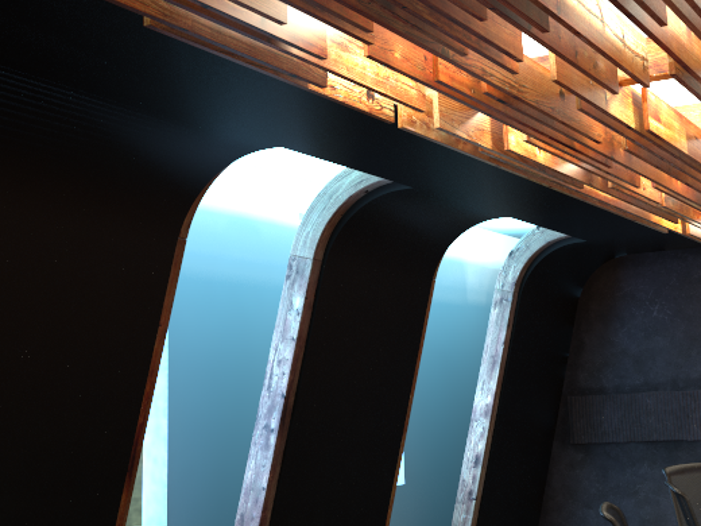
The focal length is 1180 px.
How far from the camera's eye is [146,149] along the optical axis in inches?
222

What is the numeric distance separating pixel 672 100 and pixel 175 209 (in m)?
3.31

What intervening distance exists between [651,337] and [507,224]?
2.09 metres

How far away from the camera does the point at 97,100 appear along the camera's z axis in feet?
16.4

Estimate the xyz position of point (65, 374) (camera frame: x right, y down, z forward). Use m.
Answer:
(-1.33, 0.51, 5.76)

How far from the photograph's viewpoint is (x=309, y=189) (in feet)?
32.1

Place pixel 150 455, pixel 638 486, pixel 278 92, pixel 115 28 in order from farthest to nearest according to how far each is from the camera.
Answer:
pixel 638 486 > pixel 150 455 > pixel 278 92 > pixel 115 28

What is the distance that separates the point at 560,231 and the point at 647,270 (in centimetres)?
231

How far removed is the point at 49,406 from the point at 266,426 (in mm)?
2042

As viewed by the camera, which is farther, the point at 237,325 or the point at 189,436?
the point at 237,325

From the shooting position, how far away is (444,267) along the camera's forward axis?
39.1 feet

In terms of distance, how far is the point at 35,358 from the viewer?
557cm

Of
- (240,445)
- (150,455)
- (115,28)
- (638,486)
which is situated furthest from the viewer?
(638,486)

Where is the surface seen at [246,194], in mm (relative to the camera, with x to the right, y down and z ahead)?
(-783, -520, 8982)

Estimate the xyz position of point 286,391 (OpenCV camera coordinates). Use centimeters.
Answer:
(-39, 78, 748)

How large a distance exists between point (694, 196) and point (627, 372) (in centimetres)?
428

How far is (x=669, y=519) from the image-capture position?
1112 cm

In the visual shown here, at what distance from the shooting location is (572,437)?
11.6 m

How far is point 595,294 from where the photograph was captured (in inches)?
458

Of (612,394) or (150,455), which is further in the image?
(612,394)

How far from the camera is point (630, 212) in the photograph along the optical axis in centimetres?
784

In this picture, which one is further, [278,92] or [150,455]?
[150,455]

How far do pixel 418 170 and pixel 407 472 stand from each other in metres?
4.76
